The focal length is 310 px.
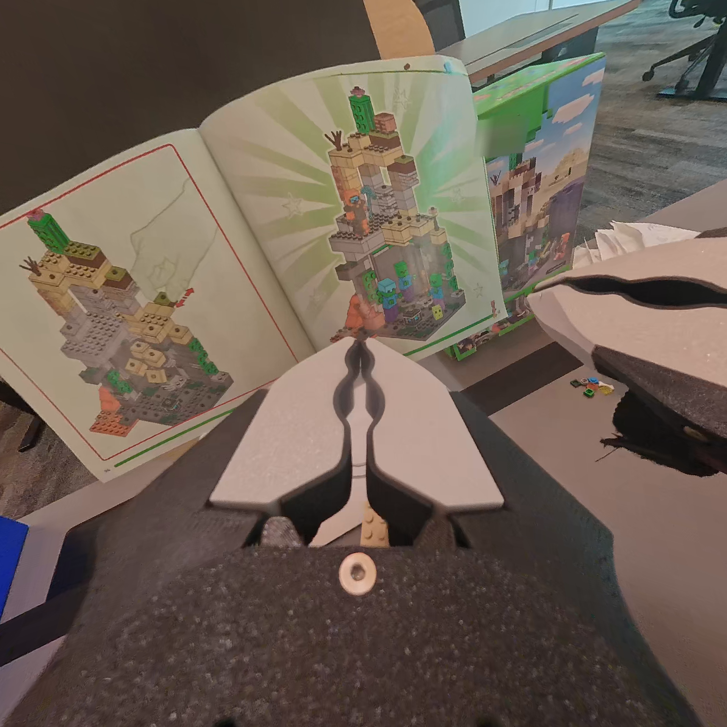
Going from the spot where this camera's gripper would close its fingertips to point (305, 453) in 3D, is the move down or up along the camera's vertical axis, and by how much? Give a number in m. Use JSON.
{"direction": "down", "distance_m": 0.031}

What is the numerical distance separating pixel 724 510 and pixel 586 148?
35.9 centimetres

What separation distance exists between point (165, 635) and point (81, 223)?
23.4 cm

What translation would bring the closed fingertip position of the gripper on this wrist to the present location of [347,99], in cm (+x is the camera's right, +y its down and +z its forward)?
(-0.8, -14.7, 3.6)

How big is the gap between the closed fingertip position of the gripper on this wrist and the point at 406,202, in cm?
11.5

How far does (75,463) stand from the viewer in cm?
155.9

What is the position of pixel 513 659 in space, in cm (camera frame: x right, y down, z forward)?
(2.0, 4.0, 4.1)

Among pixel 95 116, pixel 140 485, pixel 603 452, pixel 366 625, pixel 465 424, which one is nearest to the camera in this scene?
pixel 366 625

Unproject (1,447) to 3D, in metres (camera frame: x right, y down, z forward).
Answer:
(-2.190, 0.509, 1.844)

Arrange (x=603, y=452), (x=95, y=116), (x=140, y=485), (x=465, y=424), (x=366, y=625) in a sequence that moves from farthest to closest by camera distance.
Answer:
(x=140, y=485) → (x=603, y=452) → (x=95, y=116) → (x=465, y=424) → (x=366, y=625)

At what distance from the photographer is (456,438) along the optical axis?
3.12 inches

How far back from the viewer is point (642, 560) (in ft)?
0.84

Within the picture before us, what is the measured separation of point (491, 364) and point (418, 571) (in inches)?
15.86

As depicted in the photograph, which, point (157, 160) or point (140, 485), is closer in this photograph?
point (157, 160)

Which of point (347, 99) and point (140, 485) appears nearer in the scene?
point (347, 99)

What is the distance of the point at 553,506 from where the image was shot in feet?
0.21

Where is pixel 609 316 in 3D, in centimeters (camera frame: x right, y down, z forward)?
(9.3, -1.8, 11.6)

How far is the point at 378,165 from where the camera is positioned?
0.625 feet

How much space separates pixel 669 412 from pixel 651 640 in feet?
0.87

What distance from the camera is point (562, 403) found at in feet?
1.16

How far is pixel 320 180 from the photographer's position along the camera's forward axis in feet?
0.60

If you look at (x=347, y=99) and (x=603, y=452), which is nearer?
(x=347, y=99)

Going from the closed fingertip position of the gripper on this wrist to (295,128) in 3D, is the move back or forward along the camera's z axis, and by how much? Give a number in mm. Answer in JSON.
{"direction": "forward", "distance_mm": 33}

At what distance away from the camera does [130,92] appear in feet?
0.57

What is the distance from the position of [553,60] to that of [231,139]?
75.03 inches

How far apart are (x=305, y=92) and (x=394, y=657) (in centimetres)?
23.8

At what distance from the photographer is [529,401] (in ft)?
1.21
